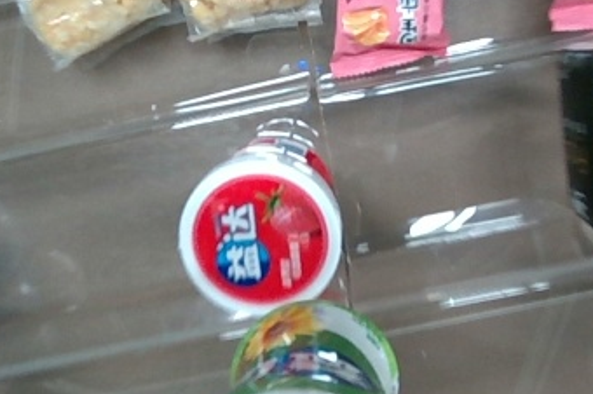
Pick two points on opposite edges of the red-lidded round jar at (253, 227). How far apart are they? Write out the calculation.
True span: about 5.5 cm
Opposite edges: (179, 252), (335, 200)
Span in the image = sqrt((335 - 179)^2 + (252 - 200)^2) = 164 px
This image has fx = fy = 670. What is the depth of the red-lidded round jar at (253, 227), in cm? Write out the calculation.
Depth = focal length * true span / span in the image = 670 * 5.5 / 164 = 22.5 cm
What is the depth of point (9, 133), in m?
0.376
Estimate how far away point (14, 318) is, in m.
0.400
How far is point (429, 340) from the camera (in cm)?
41.2
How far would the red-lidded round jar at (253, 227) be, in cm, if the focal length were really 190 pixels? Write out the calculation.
Depth = focal length * true span / span in the image = 190 * 5.5 / 164 = 6.4 cm
